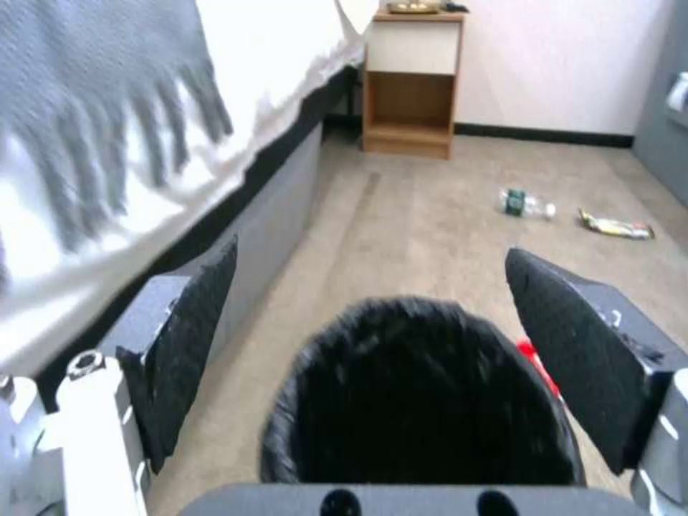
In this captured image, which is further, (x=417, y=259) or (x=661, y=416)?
(x=417, y=259)

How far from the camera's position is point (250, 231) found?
2.494 ft

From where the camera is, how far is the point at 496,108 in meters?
1.723

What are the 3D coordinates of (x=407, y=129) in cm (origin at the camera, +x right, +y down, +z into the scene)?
(29.9, -44.4, 162.8)

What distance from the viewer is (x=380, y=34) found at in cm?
142.2

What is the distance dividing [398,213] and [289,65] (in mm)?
576

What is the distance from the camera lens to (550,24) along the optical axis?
1528 mm

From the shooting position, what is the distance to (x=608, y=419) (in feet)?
0.282

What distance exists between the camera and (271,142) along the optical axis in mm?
861

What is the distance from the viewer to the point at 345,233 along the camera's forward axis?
1098 mm

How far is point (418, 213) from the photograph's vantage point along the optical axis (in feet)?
3.934

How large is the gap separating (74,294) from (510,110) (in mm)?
1837

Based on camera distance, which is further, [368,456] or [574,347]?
[368,456]

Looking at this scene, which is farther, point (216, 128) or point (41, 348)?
point (216, 128)

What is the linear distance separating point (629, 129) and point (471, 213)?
102.5 cm

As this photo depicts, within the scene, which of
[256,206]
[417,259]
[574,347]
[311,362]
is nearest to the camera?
[574,347]

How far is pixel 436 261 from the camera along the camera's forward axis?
0.992 metres

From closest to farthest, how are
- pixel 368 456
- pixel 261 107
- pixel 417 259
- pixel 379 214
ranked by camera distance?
pixel 368 456 < pixel 261 107 < pixel 417 259 < pixel 379 214

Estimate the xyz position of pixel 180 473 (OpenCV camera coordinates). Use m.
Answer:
(-0.263, 0.263, 0.566)

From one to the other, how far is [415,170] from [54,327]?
1314mm

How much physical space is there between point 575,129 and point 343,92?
1.118m

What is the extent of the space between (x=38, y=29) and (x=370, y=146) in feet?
4.601

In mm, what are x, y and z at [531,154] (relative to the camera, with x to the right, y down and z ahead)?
(863, -352, 1599)
